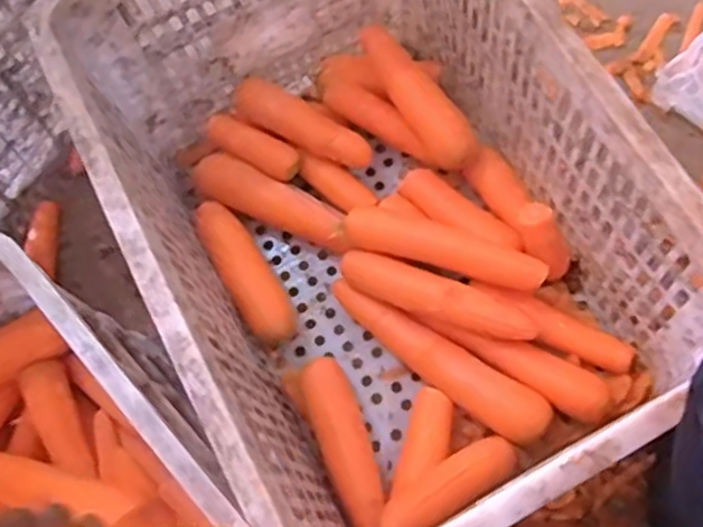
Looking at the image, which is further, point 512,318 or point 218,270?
point 218,270

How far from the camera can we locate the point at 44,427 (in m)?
0.607

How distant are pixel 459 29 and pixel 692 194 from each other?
310 millimetres

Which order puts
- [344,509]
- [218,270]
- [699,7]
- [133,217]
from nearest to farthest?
[133,217], [344,509], [218,270], [699,7]

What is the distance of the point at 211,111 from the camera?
809 mm

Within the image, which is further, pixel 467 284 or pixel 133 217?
pixel 467 284

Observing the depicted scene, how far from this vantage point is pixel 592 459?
450mm

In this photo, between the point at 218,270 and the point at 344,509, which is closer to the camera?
the point at 344,509

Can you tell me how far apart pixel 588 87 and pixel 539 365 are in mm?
264

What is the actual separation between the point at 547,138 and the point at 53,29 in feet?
1.346

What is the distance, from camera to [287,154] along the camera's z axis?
0.773 meters

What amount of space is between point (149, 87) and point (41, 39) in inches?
5.97

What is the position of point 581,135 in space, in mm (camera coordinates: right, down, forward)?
(178, -99, 575)

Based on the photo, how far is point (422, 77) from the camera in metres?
0.757

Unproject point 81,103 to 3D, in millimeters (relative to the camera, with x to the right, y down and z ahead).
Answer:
(-203, -121, 582)

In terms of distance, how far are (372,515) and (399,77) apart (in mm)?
426

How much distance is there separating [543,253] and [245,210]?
30.6 centimetres

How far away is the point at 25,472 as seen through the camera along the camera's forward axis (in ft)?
1.903

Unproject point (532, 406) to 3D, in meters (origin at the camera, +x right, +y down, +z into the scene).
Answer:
(0.165, 0.130, 0.677)

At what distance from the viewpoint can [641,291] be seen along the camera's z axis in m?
0.614

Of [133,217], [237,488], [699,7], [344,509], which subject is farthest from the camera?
[699,7]

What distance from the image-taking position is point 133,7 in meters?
0.657

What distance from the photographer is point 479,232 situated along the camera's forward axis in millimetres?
730
